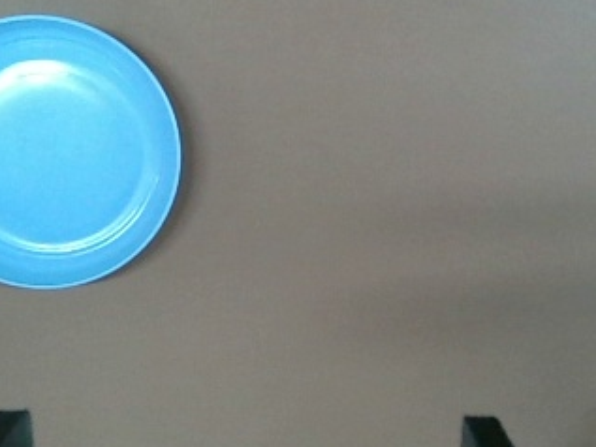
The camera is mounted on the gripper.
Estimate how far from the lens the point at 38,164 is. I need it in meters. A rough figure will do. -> 0.54 meters
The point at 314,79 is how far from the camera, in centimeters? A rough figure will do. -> 54 centimeters
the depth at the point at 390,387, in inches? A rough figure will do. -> 24 inches
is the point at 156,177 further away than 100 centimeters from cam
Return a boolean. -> False
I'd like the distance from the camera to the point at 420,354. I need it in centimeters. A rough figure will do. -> 60 centimeters
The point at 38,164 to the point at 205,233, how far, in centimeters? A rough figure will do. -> 13 centimeters
